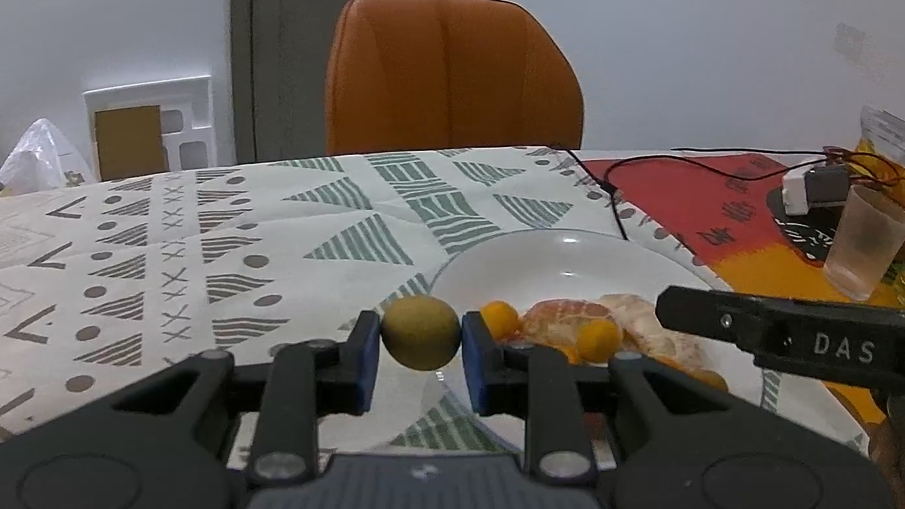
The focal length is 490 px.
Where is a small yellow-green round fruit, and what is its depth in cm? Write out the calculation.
Pixel: (419, 327)
Edges: (420, 295), (420, 370)
Apparent size = 370 - 295 = 75 px
Real size ≈ 2.3 cm
Distance = focal length × real size / apparent size = 490 × 2.3 / 75 = 15.0 cm
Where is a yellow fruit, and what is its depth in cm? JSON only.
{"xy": [600, 338], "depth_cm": 23.4}
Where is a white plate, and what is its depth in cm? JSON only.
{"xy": [520, 268], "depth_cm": 31.8}
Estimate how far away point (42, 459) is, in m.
0.05
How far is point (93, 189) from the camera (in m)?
0.41
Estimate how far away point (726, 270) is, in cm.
38.9
